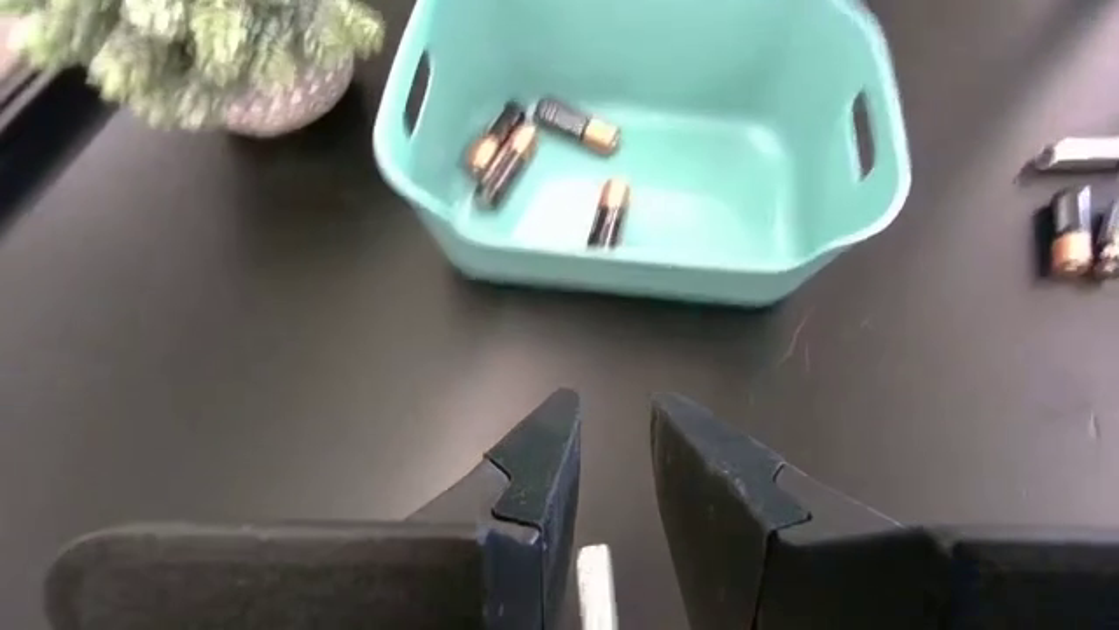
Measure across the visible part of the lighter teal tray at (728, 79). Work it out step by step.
Actual size: about 20.1 cm
Edge pixels: (375, 152), (906, 152)
Size in the image = 906 - 375 = 531 px
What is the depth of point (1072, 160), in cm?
31.1
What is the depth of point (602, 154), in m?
0.309
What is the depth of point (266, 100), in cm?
27.6
